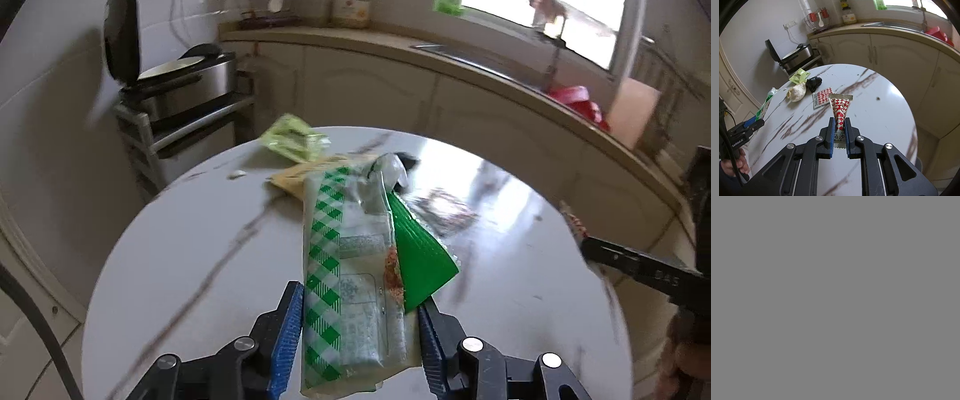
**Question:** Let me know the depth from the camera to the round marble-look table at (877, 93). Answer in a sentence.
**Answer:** The round marble-look table at (877, 93) lies at roughly 213 millimeters from the camera.

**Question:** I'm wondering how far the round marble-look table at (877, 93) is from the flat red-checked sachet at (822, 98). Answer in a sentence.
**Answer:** A straight line from the flat red-checked sachet at (822, 98) to the round marble-look table at (877, 93) would be 145 millimeters long.

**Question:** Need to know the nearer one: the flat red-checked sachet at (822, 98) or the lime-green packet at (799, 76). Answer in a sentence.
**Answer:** In the comparison between the flat red-checked sachet at (822, 98) and the lime-green packet at (799, 76), the closer to the camera is the flat red-checked sachet.

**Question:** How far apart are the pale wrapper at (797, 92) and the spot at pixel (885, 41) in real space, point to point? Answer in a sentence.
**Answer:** The actual distance between the pale wrapper at (797, 92) and the spot at pixel (885, 41) is close to 518 millimeters.

